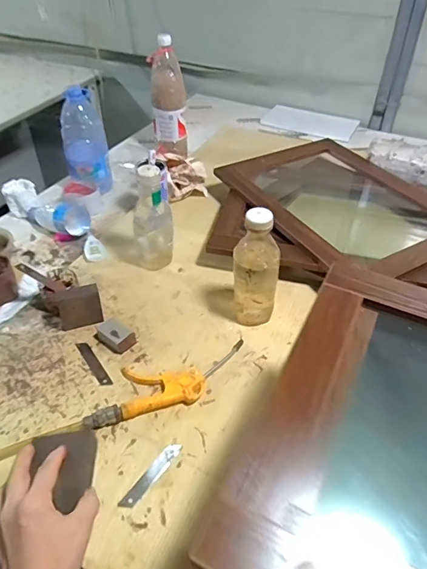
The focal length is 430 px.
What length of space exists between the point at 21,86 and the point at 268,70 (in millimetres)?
920

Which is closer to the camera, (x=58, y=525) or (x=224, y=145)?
(x=58, y=525)

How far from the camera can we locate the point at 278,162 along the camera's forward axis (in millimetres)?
1074

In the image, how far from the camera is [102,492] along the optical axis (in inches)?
20.63

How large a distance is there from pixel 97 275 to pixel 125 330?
0.588 ft

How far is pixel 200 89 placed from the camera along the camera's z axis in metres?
1.581

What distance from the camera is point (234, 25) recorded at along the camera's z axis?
142.2cm

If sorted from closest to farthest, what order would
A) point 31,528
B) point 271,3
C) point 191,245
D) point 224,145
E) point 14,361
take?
point 31,528
point 14,361
point 191,245
point 224,145
point 271,3

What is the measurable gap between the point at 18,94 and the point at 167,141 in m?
0.756

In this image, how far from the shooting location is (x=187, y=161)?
1093mm

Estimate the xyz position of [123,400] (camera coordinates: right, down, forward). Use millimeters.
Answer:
(-130, 167, 620)

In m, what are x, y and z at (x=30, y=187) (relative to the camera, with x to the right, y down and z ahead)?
(-0.422, -0.224, 0.992)

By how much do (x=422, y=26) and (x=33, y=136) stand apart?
5.391 feet

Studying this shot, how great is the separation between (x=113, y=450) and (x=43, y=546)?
20.0 centimetres

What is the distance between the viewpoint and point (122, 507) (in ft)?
1.692

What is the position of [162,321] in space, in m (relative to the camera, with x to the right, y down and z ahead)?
(-0.087, 0.064, 0.742)

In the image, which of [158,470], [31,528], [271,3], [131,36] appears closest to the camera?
[31,528]

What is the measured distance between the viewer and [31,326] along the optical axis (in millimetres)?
720

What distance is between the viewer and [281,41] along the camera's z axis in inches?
55.04

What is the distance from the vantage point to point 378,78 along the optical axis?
4.341 ft

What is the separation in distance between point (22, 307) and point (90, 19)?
4.588ft

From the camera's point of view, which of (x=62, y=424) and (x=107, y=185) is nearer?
(x=62, y=424)
